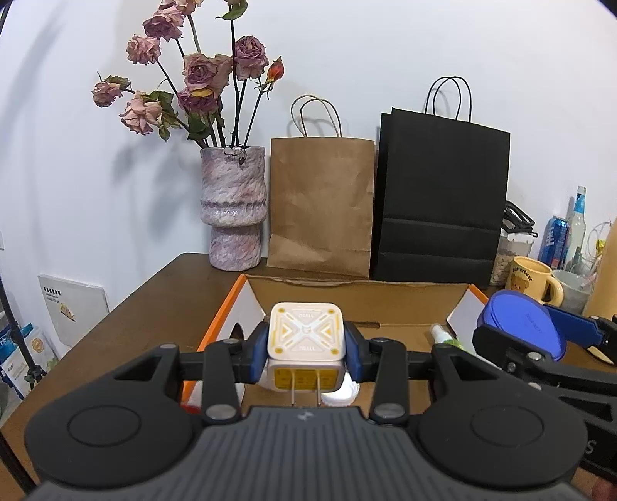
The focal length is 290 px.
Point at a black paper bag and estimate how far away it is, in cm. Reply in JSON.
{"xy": [442, 171], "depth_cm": 46.8}
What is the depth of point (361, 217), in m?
0.550
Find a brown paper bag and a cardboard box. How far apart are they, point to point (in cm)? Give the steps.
Brown paper bag: pixel (320, 178), depth ≈ 54.4 cm
Cardboard box: pixel (401, 312), depth ≈ 39.7 cm
Gap in the image plane ≈ 25.8 cm
Depth gap = 54.4 − 39.7 = 14.7 cm
Distance = √(gap in the image plane² + depth gap²) = √(25.8² + 14.7²) = 29.7 cm
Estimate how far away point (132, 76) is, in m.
0.534
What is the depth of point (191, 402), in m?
0.177
